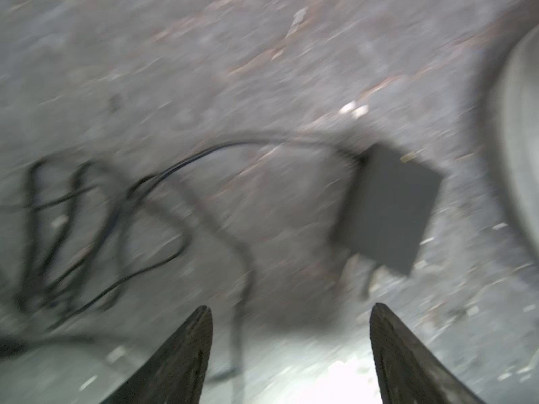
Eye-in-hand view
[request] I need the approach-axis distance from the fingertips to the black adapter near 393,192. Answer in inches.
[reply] 1.0 inches
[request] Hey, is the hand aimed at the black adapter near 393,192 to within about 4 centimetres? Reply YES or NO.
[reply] NO
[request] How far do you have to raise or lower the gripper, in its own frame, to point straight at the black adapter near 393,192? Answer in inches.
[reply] 1.7 inches up
